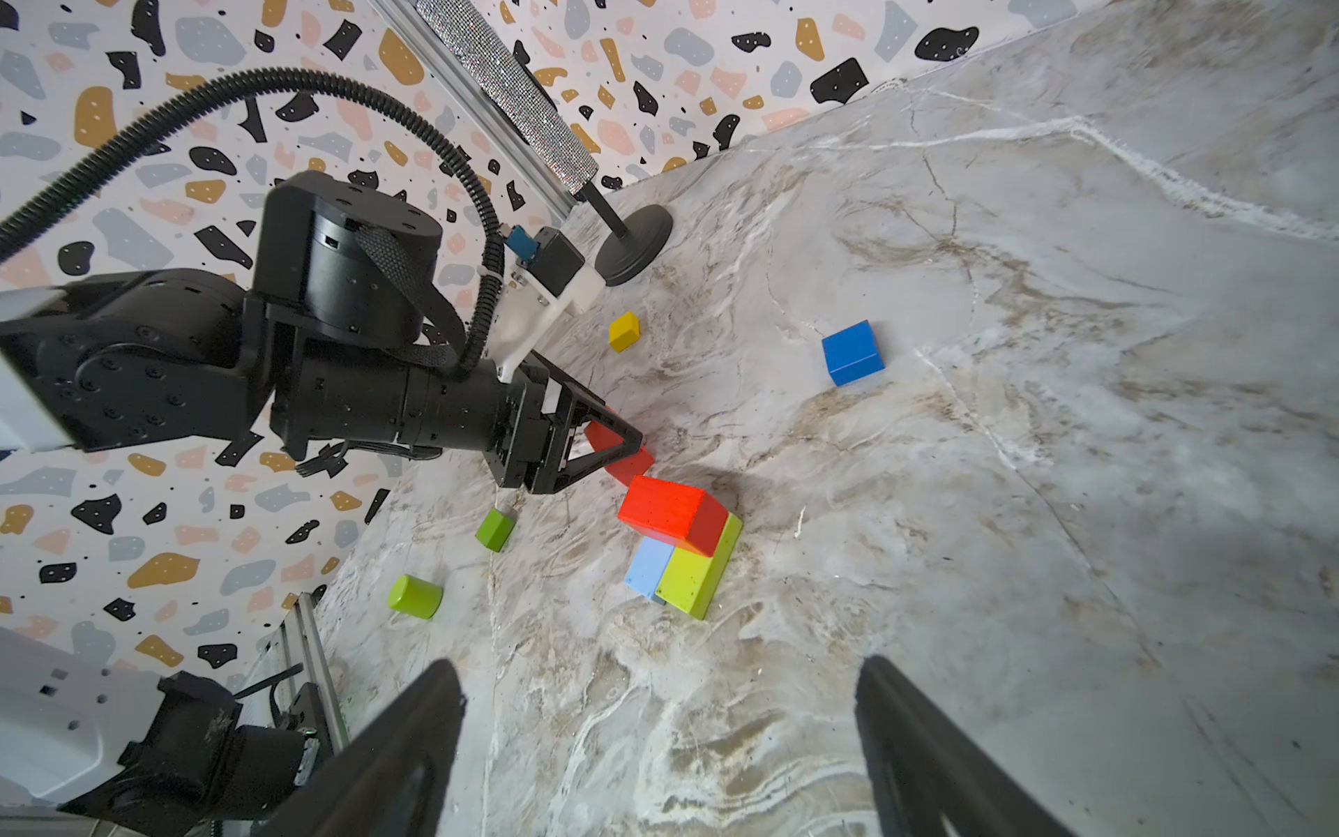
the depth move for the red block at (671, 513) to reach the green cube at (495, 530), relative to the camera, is farther
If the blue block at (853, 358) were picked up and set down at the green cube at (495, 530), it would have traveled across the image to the left.
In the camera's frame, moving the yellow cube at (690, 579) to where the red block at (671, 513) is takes 11 millimeters to the left, 38 millimeters up and 5 millimeters back.
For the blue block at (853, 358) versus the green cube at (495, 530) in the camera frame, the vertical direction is up.
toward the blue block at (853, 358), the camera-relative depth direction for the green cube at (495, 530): closer
